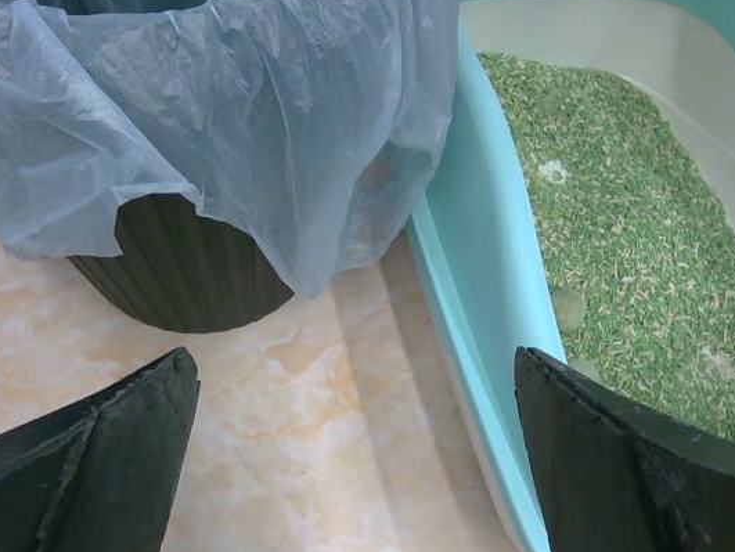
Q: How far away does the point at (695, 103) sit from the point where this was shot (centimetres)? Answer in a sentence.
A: Measured from the camera, the point at (695, 103) is 50.9 cm away.
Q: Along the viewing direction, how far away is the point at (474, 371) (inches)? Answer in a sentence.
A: The distance from the camera to the point at (474, 371) is 11.5 in.
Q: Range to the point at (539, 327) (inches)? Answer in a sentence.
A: The estimated depth of the point at (539, 327) from the camera is 10.4 in.
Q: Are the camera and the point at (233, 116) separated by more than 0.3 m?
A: No.
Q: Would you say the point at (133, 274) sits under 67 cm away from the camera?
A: Yes.
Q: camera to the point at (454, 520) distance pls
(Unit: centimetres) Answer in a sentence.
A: In camera coordinates, the point at (454, 520) has a depth of 34.6 cm.
